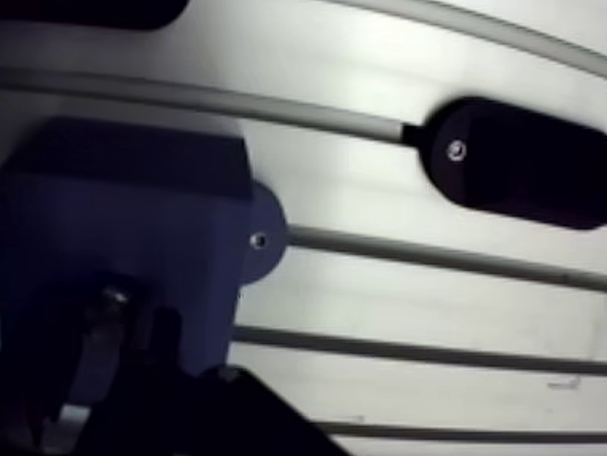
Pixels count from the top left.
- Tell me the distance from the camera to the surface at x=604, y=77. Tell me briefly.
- About 24.3 cm.
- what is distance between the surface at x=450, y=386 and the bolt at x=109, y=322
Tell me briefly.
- About 19.0 cm, straight-line.
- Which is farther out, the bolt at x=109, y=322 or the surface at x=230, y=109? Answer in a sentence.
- The surface at x=230, y=109 is deeper.
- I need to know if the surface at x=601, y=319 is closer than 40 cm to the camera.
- Yes
